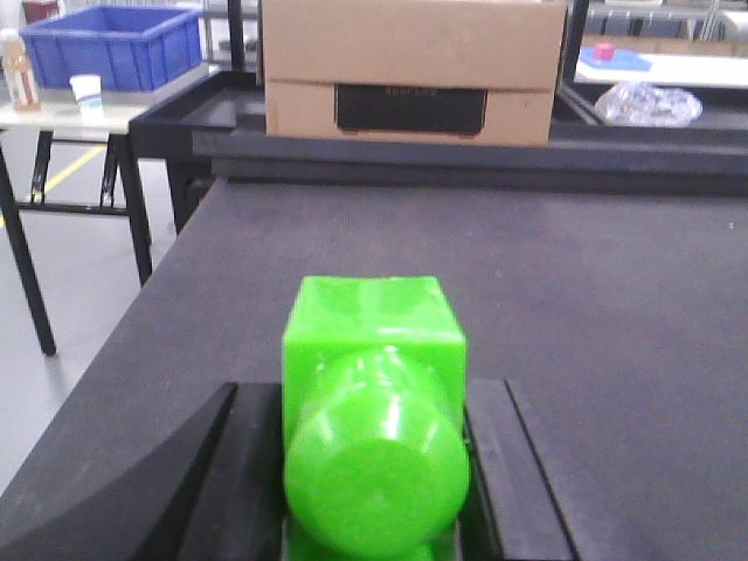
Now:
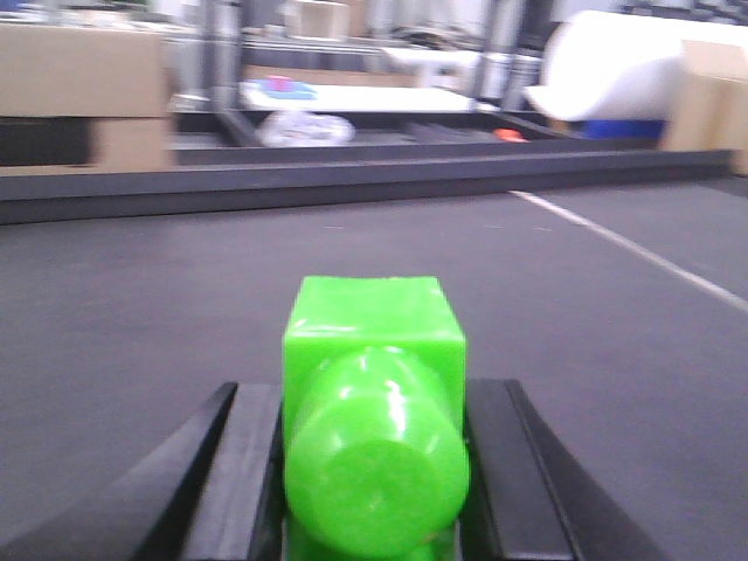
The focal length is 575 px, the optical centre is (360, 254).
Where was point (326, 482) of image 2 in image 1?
moved
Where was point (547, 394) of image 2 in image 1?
[710, 406]
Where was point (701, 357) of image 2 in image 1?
out of view
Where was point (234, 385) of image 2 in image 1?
on the gripper
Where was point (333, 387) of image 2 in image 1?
moved
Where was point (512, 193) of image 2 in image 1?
hidden
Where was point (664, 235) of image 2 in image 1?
out of view
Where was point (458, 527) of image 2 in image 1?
on the gripper
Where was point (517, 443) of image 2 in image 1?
on the gripper
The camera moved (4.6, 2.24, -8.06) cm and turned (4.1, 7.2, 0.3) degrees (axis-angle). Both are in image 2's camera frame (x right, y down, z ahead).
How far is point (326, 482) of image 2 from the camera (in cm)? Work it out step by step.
In image 1: it moved, so can't triangulate
Depth: about 9.0 cm
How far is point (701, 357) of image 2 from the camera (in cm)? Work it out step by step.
In image 1: out of view, so can't triangulate
Depth: about 73.0 cm
